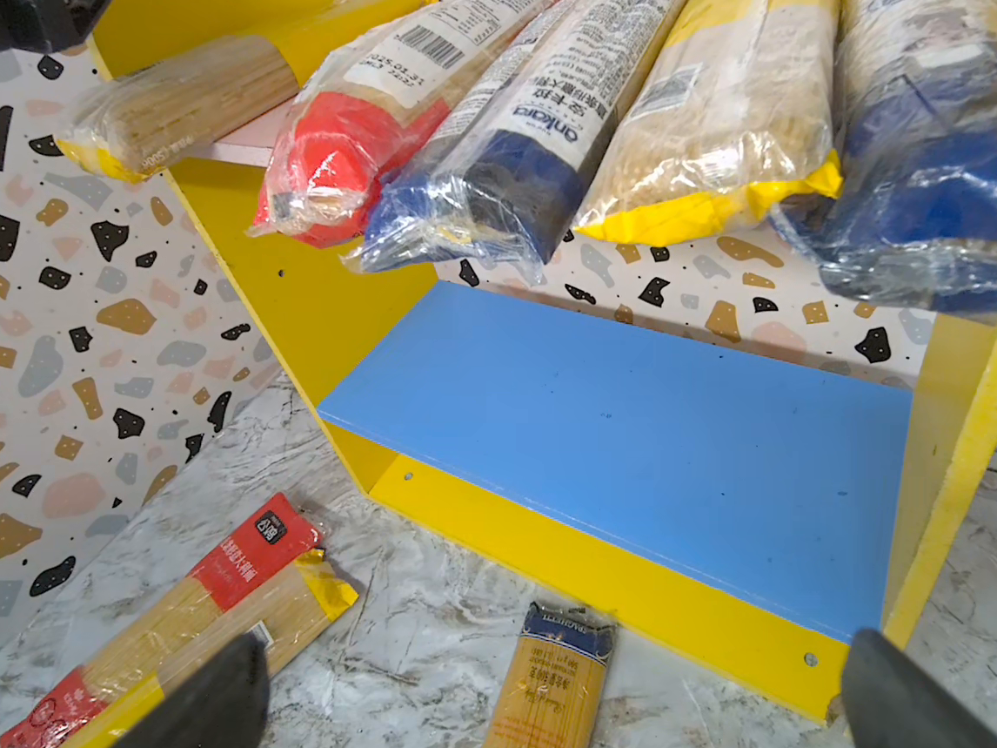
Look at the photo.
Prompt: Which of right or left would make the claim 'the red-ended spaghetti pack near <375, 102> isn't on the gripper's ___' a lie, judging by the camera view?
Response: left

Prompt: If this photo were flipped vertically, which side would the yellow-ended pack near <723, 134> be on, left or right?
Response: right

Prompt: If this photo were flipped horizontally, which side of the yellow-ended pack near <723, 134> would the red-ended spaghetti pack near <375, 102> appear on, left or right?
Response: right

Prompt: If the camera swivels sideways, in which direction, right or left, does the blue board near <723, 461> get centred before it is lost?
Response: right

